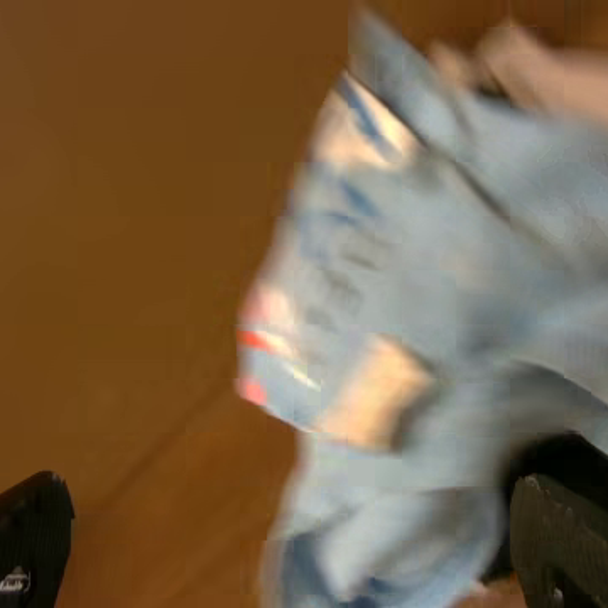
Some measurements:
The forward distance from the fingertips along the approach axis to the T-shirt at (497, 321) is 3.8 inches.
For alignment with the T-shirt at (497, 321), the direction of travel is right.
